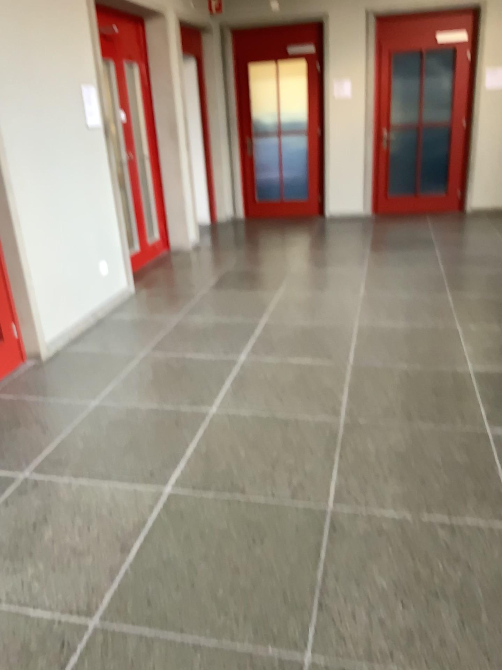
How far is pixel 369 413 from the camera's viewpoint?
9.64 feet

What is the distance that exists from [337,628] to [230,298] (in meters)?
3.30

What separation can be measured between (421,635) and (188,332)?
2.79 meters

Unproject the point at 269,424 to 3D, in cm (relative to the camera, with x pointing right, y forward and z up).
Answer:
(9, 289, -47)

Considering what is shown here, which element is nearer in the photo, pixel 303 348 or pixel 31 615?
pixel 31 615

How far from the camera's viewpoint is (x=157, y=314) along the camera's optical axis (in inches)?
180

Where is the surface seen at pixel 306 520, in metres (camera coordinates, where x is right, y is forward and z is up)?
(0.21, 2.20, -0.73)

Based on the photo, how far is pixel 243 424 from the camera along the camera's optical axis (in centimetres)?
290

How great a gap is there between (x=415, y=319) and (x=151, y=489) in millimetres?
2480

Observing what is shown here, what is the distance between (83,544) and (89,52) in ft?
11.8

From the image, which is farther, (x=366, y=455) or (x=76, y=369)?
(x=76, y=369)

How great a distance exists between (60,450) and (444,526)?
70.2 inches

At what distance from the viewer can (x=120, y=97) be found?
494 centimetres

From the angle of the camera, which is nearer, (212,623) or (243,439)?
(212,623)

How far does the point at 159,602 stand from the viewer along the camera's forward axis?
1.87 metres

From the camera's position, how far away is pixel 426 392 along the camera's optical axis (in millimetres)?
3109

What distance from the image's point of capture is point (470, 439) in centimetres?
267

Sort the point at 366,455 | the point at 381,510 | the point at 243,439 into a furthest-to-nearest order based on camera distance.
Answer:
the point at 243,439, the point at 366,455, the point at 381,510

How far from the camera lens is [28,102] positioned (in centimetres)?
353

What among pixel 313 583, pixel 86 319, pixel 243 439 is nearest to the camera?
pixel 313 583

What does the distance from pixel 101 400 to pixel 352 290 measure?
2.44m

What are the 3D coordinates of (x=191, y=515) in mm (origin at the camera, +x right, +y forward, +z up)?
(-245, 2260, -731)

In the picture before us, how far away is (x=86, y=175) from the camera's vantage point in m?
4.30
